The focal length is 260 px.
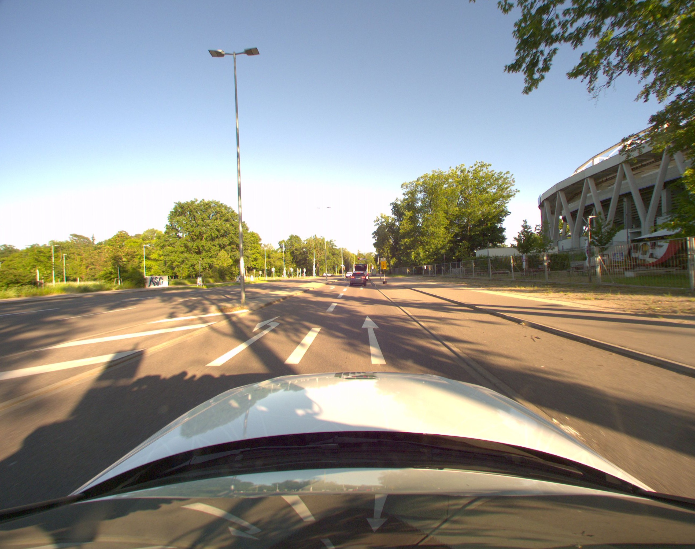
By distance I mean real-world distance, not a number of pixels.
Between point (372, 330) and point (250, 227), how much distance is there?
7214 cm

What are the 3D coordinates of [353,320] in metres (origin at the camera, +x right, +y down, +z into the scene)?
(0.04, 1.54, 8.57)

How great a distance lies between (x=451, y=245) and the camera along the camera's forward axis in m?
60.2

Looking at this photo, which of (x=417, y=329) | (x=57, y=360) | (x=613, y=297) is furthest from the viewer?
(x=613, y=297)

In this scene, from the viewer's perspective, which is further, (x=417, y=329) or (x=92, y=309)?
(x=92, y=309)

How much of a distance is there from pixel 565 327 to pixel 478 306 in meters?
3.74

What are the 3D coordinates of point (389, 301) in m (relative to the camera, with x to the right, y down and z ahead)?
(2.04, 1.53, 14.29)

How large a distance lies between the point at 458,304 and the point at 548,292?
4982mm

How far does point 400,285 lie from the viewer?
2550 centimetres

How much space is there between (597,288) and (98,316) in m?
21.4

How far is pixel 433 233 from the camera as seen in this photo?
5731 cm

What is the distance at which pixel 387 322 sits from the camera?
320 inches

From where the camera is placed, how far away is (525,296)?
11.6 m

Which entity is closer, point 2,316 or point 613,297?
point 613,297

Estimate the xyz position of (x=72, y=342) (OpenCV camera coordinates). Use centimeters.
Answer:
(-644, 159, 598)

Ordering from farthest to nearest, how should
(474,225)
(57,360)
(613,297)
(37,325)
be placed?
(474,225) → (613,297) → (37,325) → (57,360)

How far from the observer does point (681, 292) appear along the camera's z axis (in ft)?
30.8

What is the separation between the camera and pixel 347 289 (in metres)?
23.8

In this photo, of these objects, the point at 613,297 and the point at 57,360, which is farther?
the point at 613,297

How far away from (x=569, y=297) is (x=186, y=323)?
13776 mm

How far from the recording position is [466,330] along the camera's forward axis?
654 cm

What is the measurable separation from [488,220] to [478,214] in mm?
5264

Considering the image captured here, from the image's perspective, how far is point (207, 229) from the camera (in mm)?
57326
